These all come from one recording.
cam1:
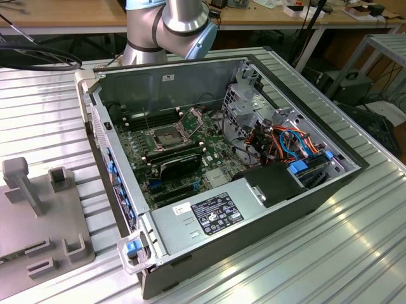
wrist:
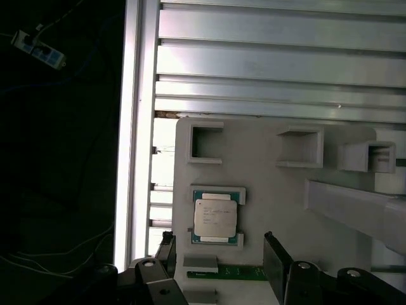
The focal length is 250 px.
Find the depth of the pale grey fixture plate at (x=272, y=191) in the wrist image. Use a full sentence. The range from the camera to the pale grey fixture plate at (x=272, y=191) in the wrist image is 10.6 in.
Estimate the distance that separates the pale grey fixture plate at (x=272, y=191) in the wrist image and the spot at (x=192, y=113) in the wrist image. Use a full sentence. Going straight from the pale grey fixture plate at (x=272, y=191) in the wrist image to the spot at (x=192, y=113) in the wrist image covers 4.8 in.
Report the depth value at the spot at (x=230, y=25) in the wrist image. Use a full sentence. The depth of the spot at (x=230, y=25) in the wrist image is 10.9 in.
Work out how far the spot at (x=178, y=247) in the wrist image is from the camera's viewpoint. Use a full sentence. The spot at (x=178, y=247) in the wrist image sits 10.6 in from the camera.
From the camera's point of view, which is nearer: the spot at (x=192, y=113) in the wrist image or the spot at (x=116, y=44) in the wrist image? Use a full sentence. Between the spot at (x=192, y=113) in the wrist image and the spot at (x=116, y=44) in the wrist image, the one closer to the camera is the spot at (x=192, y=113) in the wrist image.
